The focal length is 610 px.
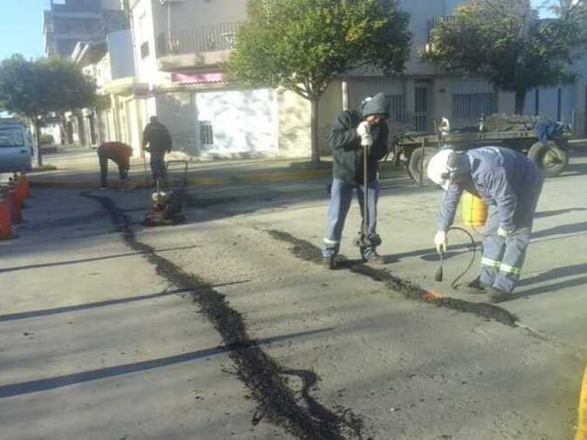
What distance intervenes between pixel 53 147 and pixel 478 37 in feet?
98.5

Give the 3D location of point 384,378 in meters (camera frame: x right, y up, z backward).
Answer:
(0.57, -1.00, -3.88)

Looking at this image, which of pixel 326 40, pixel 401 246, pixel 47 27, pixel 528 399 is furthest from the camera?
pixel 47 27

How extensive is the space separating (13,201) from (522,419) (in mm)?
9731

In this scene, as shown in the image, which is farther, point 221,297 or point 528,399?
point 221,297

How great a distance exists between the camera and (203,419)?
342 cm

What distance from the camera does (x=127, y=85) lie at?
2504cm

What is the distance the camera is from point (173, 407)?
3.56 m

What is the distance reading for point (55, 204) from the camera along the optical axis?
1318 cm

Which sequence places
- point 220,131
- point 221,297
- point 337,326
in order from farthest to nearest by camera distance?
point 220,131, point 221,297, point 337,326

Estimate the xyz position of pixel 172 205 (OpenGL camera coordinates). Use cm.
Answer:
(-198, 24, -996)

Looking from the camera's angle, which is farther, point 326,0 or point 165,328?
point 326,0

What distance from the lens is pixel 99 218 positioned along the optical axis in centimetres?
1088

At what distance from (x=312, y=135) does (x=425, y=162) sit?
531cm

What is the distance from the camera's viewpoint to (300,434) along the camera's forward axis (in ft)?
10.6

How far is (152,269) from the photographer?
686cm

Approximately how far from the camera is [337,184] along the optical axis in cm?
656

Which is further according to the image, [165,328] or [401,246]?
[401,246]

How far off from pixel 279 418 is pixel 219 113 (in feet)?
67.3

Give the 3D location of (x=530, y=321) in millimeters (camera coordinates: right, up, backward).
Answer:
(1820, -782, -4758)

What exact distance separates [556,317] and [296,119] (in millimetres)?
18370

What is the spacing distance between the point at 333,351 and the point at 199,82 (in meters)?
19.6

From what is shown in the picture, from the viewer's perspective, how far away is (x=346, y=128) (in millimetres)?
6490
